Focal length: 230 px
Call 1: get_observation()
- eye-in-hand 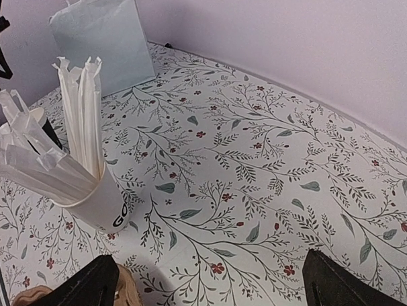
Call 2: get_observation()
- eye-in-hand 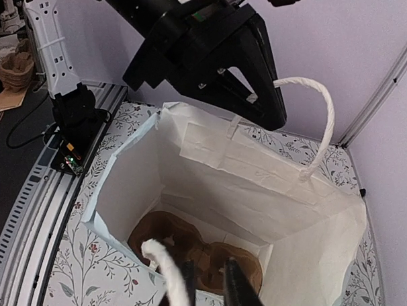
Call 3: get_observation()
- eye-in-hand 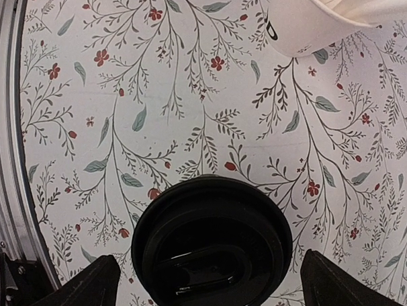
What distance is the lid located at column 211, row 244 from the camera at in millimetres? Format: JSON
{"value_mm": 101}
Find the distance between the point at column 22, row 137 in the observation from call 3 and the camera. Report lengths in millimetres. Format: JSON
{"value_mm": 216}
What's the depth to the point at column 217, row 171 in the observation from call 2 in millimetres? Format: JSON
{"value_mm": 243}
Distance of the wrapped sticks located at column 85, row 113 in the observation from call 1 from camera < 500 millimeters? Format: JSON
{"value": true}
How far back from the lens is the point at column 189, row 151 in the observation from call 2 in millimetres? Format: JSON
{"value_mm": 235}
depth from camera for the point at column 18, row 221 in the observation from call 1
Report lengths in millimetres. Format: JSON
{"value_mm": 337}
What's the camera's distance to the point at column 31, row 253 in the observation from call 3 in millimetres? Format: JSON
{"value_mm": 224}
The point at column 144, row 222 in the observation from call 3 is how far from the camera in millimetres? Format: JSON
{"value_mm": 110}
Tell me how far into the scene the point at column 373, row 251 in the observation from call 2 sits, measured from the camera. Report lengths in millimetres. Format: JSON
{"value_mm": 428}
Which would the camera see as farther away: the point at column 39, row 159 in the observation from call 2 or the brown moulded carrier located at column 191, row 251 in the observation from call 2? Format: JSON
{"value": "point at column 39, row 159 in the observation from call 2"}
